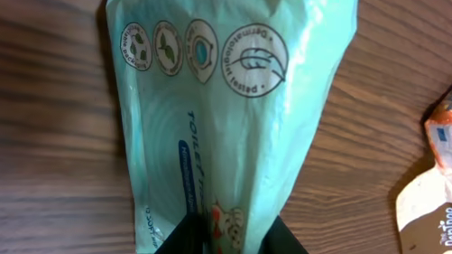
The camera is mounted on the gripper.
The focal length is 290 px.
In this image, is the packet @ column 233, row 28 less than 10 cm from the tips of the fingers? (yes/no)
Yes.
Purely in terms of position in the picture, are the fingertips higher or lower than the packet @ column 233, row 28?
Lower.
